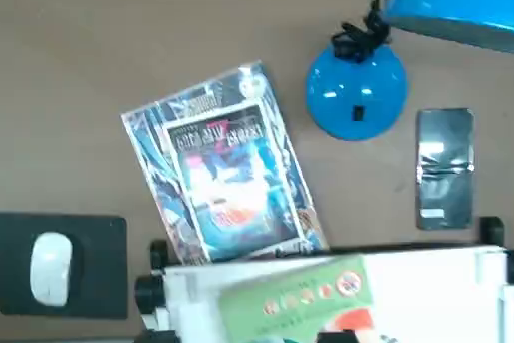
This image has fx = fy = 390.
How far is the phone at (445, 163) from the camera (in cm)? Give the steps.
Physical size ≈ 16.6 cm
Edges: (445, 109), (445, 229)
Apparent size = 229 − 109 = 120 px
Depth = focal length × physical size ÷ apparent size = 390 × 16.6 ÷ 120 = 54.0 cm
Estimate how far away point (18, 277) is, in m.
0.59
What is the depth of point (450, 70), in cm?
53.0
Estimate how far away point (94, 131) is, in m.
0.56
